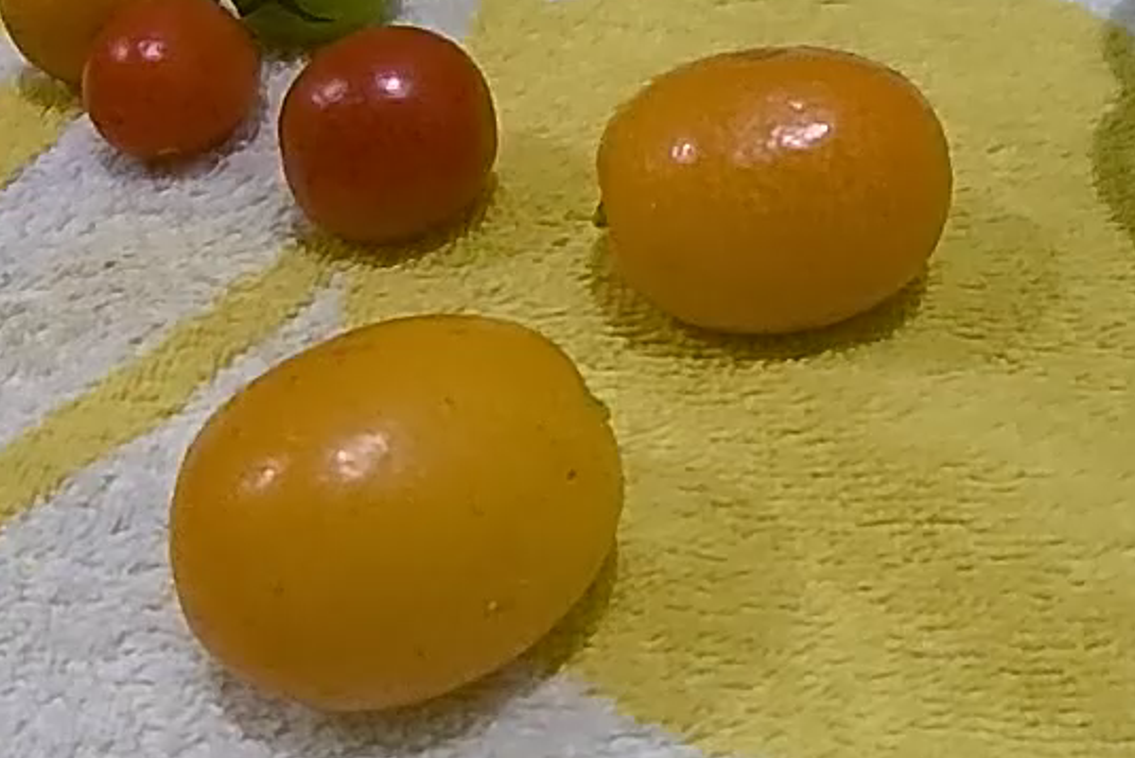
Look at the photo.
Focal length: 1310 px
| the orange at <773, 185> camera range | 14.0 centimetres |
| the smooth orange-yellow fruit at <406, 502> depth from viewpoint | 10.9 centimetres |
| Euclidean the smooth orange-yellow fruit at <406, 502>–the orange at <773, 185> | 5.7 centimetres |
| true width of the smooth orange-yellow fruit at <406, 502> | 4.3 centimetres |
